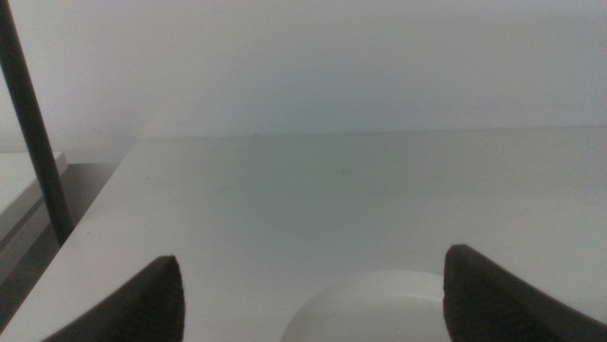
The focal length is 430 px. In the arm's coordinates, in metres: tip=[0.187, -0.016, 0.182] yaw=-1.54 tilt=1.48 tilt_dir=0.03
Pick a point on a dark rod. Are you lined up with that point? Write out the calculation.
Dark rod: pixel (15, 71)
Going straight down, the gripper lands: below the image
Error right in the image ~ -0.264 m
Error up in the image ~ 0.298 m
Image right, in the arm's axes = (cos(yaw), sin(yaw)) = (cos(-1.54), sin(-1.54)) = (0.031, -1.000)
Image up, in the arm's axes = (-sin(yaw), cos(yaw)) = (1.000, 0.031)
Move = error right * image right + error up * image up = -0.264 * (0.031, -1.000) + 0.298 * (1.000, 0.031) = (0.290, 0.273) m
New position = tip + move = (0.187, -0.016) + (0.290, 0.273) = (0.477, 0.257) m
Length of the move = sqrt(0.290**2 + 0.273**2) = 0.398 m
Lined up (within 0.02 m)? 0.398 >= 0.02, so no
